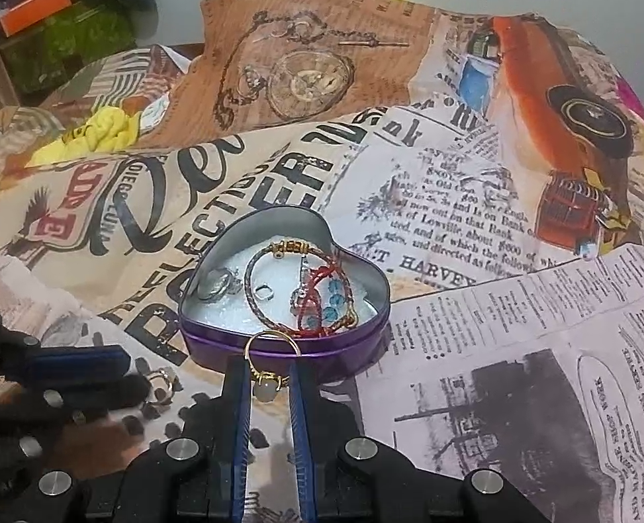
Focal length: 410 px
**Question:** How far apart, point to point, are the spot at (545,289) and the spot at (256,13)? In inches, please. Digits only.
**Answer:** 22.7

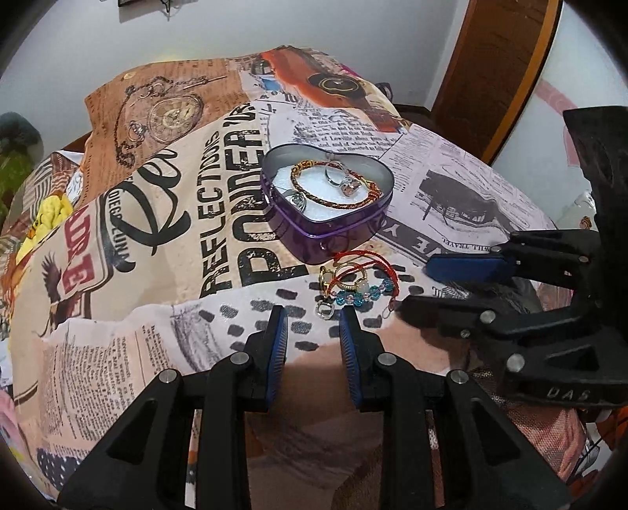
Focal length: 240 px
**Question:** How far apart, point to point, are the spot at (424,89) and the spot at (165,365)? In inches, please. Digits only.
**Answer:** 94.0

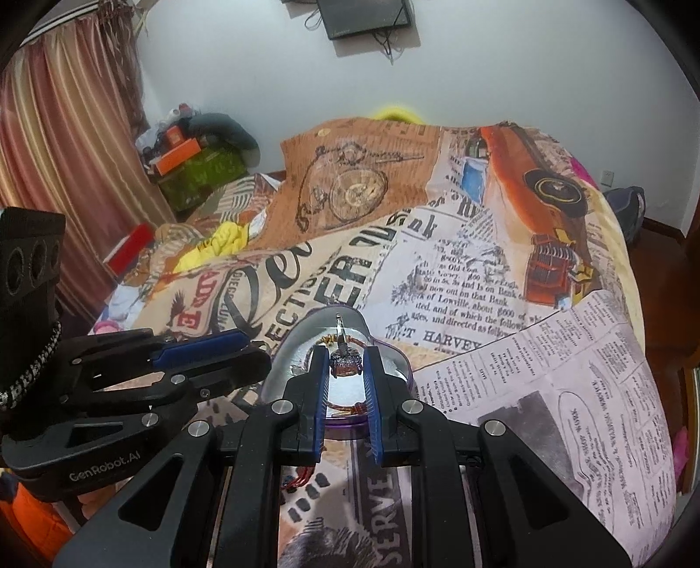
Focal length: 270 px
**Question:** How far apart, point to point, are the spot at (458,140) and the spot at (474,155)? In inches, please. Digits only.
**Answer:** 3.2

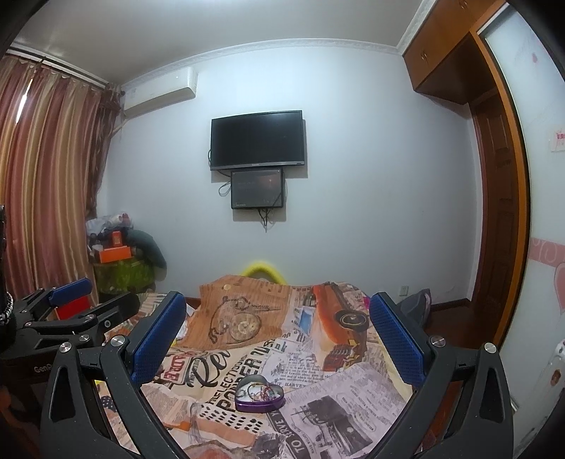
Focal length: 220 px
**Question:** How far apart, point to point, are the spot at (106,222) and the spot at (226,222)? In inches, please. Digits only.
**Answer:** 44.3

